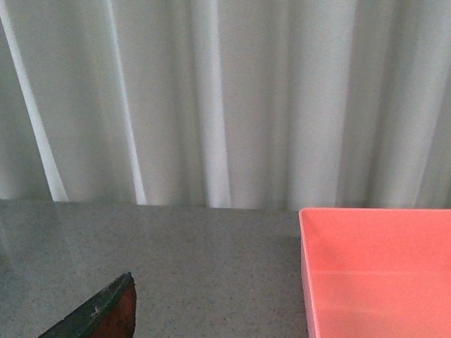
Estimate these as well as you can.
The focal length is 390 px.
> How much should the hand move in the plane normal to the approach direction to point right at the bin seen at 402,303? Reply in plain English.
Move 18 centimetres right and 29 centimetres down.
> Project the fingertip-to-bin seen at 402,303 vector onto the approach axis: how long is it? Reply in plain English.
I'd say 29 centimetres.
